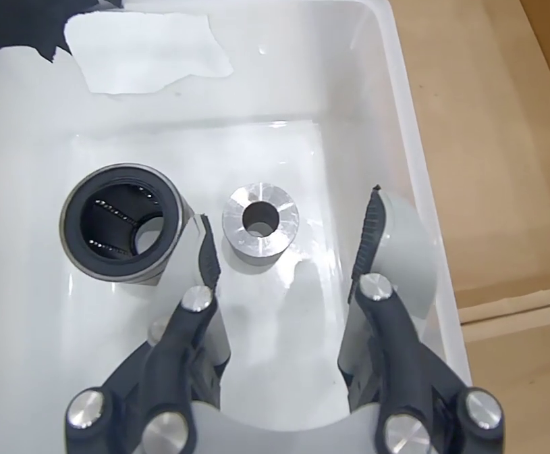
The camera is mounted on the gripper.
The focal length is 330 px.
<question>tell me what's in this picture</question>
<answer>a gripper with two grey and black fingers is over a white plastic bin holding a shiny metal ring and a bigger cylinder with a black lining, with cardboard off to the right.</answer>
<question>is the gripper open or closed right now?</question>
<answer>the gripper is open.</answer>
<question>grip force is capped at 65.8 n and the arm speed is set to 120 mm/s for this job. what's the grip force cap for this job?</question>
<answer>the grip force is capped at 65.8 n.</answer>
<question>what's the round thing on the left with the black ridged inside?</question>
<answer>it looks like a linear bearing.</answer>
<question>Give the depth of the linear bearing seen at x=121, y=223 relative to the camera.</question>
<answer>6.9 inches</answer>
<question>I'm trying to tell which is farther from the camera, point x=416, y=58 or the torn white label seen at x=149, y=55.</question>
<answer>Point x=416, y=58</answer>
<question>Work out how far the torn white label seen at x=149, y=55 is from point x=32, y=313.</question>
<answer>6.4 inches</answer>
